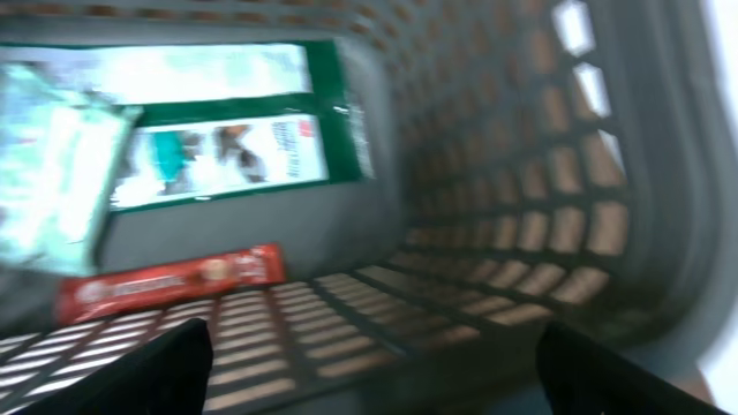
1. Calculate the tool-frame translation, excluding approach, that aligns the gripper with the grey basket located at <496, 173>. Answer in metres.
right 0.092 metres, then down 0.027 metres
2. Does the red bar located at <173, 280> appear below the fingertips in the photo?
no
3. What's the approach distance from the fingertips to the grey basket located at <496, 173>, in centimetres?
~18.9 centimetres
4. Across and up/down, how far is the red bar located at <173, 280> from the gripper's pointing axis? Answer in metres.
left 0.155 metres, then down 0.107 metres
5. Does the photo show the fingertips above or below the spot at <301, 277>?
below
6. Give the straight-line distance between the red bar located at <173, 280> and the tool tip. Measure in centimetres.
~25.0 centimetres
